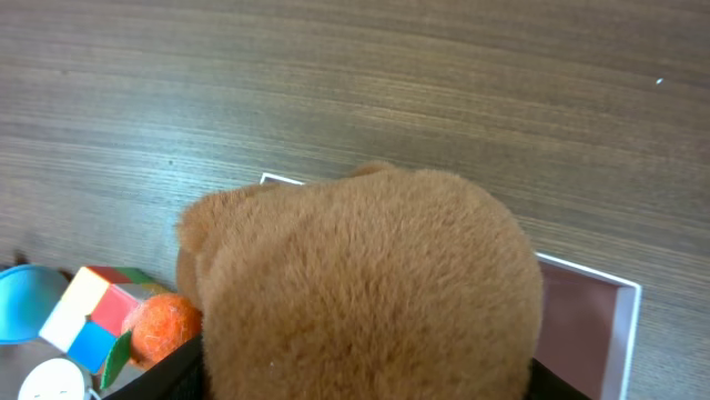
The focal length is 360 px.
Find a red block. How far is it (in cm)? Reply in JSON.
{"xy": [117, 305], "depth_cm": 22.5}
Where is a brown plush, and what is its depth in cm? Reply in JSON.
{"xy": [361, 279], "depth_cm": 6.3}
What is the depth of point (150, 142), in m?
0.305
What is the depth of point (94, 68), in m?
0.326
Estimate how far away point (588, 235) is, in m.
0.262
